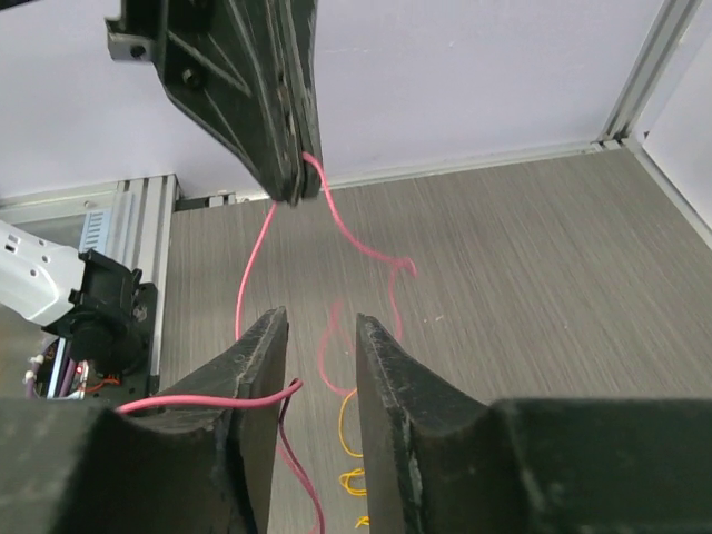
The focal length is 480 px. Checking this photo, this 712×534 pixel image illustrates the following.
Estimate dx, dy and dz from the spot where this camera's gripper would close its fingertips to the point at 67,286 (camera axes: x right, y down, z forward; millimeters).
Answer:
(-249, 0, 269)

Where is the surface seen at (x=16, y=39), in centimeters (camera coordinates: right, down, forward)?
(-40.6, -27.2, 54.7)

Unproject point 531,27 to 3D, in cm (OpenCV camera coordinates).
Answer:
(23.5, -32.3, 65.9)

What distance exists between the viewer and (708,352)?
55.4 cm

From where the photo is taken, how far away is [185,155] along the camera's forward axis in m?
0.721

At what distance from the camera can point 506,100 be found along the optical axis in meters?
0.748

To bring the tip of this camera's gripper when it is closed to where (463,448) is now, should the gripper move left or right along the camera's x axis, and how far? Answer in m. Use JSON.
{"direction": "right", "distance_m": 0.021}

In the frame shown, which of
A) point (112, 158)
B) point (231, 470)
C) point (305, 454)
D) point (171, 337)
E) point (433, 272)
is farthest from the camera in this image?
point (112, 158)

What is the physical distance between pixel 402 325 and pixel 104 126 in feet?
1.632

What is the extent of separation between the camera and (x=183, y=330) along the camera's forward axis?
0.577 meters

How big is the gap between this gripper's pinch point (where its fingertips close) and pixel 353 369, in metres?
0.407

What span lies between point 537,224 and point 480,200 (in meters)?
0.085

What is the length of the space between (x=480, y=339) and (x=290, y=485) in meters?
0.264

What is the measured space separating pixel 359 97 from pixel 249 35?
570mm

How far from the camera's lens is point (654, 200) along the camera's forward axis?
699 mm

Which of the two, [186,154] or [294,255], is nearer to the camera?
[294,255]

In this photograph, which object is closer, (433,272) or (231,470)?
(231,470)

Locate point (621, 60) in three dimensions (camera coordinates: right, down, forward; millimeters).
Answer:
(389, -304, 726)

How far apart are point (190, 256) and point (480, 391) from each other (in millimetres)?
408

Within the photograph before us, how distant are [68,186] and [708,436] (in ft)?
2.785

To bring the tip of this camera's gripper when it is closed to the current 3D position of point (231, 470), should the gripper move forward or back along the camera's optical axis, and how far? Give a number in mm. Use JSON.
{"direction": "back", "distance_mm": 82}

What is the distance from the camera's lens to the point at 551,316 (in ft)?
1.912

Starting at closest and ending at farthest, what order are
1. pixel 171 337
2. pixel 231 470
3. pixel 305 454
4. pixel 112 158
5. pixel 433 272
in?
pixel 231 470 < pixel 305 454 < pixel 171 337 < pixel 433 272 < pixel 112 158

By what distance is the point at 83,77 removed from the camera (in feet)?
1.964

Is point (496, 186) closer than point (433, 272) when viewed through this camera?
No

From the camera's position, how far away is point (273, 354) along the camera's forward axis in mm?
112

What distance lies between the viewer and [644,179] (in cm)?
72.4
